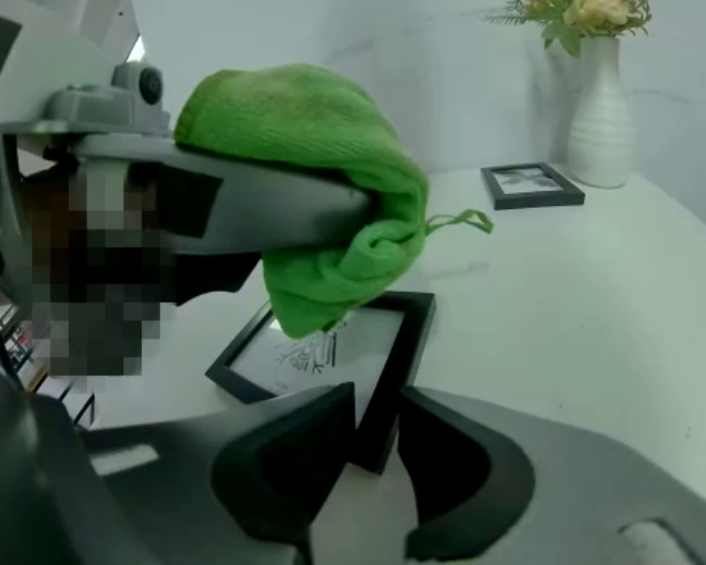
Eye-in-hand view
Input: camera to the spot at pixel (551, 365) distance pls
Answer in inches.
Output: 3.7 in
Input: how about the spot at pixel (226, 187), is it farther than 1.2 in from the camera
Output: yes
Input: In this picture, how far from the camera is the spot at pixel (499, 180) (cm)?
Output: 27.7 cm
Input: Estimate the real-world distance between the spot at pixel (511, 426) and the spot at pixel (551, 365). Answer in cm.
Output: 8.1 cm
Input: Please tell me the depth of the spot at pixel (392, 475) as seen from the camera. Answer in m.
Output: 0.087 m
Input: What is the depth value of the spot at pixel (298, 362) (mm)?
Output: 153 mm
